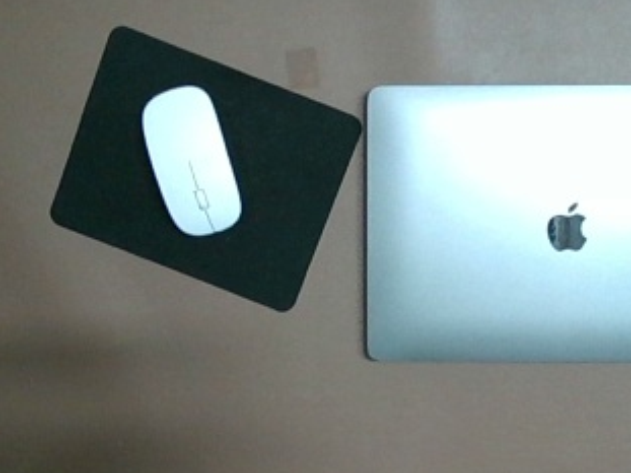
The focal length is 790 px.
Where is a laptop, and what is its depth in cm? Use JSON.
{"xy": [573, 222], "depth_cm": 60.1}
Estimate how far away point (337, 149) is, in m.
0.606
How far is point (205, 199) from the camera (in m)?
0.595
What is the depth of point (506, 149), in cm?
59.5
